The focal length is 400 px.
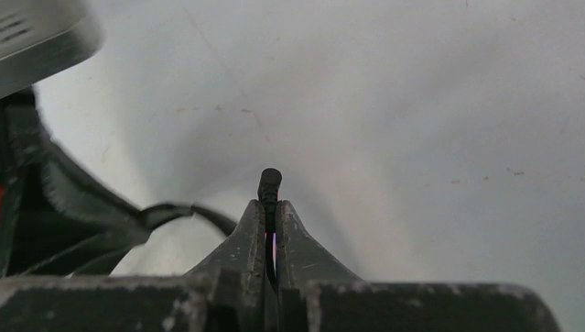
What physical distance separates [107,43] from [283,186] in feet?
0.561

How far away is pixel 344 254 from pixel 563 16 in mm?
178

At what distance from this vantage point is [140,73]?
0.270 metres

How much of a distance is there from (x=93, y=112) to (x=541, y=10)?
28.8cm

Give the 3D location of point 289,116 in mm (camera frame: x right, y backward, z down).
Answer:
(-2, -243, -30)

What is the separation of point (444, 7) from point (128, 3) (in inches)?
8.56

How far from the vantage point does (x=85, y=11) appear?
8.5cm

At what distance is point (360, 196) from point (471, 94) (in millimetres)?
84

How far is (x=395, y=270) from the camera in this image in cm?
21.6

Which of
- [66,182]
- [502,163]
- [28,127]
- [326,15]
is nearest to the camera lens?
[28,127]

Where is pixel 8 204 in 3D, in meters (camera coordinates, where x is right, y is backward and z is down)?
(-0.080, -0.106, 0.011)

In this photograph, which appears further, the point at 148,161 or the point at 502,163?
the point at 148,161

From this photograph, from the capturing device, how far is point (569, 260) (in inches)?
7.91

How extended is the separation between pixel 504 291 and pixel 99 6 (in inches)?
12.92

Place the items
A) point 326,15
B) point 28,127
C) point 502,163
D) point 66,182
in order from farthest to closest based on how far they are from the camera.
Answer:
point 326,15, point 502,163, point 66,182, point 28,127

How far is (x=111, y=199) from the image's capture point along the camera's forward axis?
18.7 cm

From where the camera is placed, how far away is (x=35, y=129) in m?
0.114

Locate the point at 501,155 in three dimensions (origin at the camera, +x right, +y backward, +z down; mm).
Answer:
(111, -215, -6)

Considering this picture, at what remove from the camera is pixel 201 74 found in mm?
260

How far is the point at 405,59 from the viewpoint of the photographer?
0.770 feet

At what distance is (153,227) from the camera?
234 millimetres

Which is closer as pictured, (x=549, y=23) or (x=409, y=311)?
(x=409, y=311)

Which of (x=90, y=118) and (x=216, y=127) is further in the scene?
(x=90, y=118)
